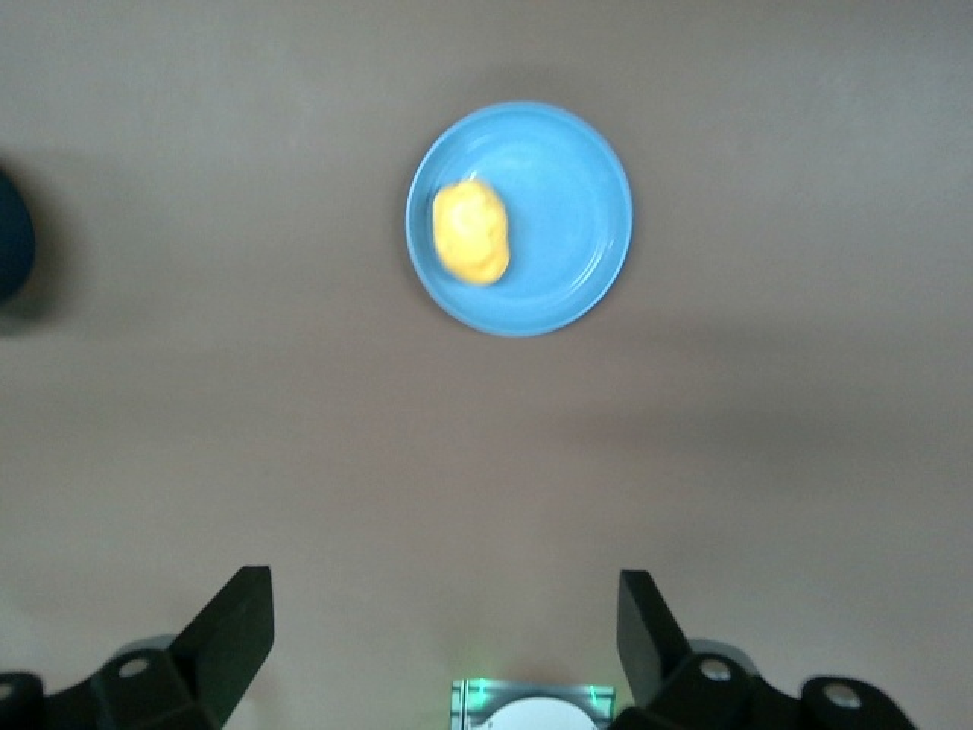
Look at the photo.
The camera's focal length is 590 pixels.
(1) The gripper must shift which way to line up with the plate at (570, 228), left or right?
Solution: right
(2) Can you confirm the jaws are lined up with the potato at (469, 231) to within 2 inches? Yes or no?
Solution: no
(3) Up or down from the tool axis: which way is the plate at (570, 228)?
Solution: up
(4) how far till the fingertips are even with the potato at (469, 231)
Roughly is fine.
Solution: 34 centimetres
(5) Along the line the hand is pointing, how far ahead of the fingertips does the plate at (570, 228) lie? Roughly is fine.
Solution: 39 centimetres
